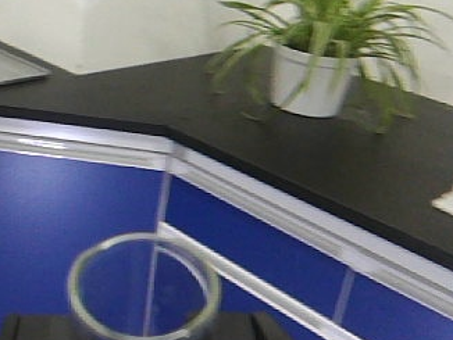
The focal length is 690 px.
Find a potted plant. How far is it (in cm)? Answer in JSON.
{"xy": [331, 28], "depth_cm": 125.0}
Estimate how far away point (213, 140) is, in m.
1.201
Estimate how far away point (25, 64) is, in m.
1.438
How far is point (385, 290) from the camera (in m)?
1.047
